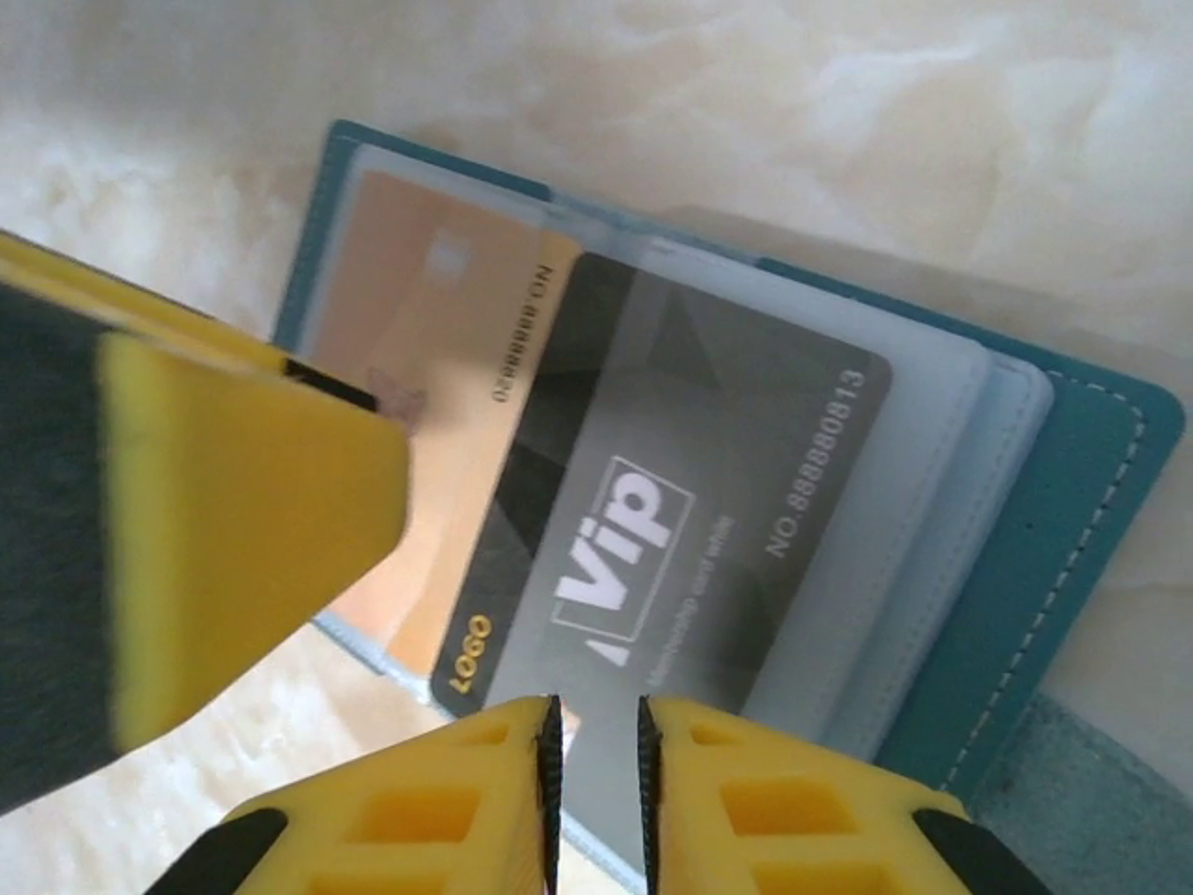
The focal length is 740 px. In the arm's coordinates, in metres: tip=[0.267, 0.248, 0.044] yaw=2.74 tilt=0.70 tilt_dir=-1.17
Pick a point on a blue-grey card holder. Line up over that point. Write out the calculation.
Blue-grey card holder: pixel (1111, 429)
Where the gripper would land: (668, 692)
Error right in the picture ≈ 0.055 m
Error up in the picture ≈ 0.039 m
Picture right, in the arm's axes = (cos(yaw), sin(yaw)) = (cos(2.74), sin(2.74)) = (-0.920, 0.391)
Picture up, in the arm's axes = (-sin(yaw), cos(yaw)) = (-0.391, -0.920)
Move = error right * picture right + error up * picture up = 0.055 * (-0.920, 0.391) + 0.039 * (-0.391, -0.920) = (-0.066, -0.014) m
Target = tip + move = (0.267, 0.248) + (-0.066, -0.014) = (0.201, 0.234) m
Length of the move = sqrt((-0.066)^2 + (-0.014)^2) = 0.067 m
Lined up to begin with (within 0.02 m)? 0.067 >= 0.02, so no
